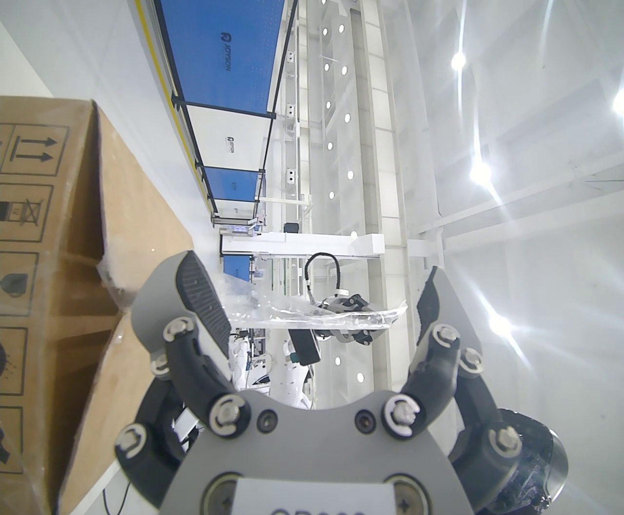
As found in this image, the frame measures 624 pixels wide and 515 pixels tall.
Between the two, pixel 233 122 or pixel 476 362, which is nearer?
pixel 476 362

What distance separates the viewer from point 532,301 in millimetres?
3434

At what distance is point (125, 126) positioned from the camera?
1.534m

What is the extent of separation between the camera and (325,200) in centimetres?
727.9

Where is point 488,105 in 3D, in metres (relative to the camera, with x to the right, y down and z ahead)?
(2.957, -2.672, 3.851)

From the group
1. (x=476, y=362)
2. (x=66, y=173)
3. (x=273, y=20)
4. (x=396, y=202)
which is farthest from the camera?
(x=396, y=202)

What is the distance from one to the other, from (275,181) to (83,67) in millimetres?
5936

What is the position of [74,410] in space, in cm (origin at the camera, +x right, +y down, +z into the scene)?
(-13.7, 8.6, 11.8)

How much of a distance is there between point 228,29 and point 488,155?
14.182ft

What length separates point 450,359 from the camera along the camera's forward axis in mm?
75

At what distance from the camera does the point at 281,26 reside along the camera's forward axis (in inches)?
71.97

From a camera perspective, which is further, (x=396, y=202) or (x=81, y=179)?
(x=396, y=202)

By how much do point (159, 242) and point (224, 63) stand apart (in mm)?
2742

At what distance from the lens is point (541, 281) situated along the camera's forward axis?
3.317m

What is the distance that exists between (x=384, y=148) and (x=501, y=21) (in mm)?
3040

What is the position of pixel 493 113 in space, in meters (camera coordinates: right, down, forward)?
(2.997, -2.489, 3.798)

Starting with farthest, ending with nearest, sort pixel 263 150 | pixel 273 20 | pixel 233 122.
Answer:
pixel 263 150
pixel 233 122
pixel 273 20

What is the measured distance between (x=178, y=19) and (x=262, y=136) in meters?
1.560

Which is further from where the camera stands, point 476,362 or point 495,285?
point 495,285

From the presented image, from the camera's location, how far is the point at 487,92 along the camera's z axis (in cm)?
382.4

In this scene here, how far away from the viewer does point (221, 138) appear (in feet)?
10.444

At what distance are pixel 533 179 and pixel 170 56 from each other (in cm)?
488.4

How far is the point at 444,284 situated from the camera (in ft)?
0.352
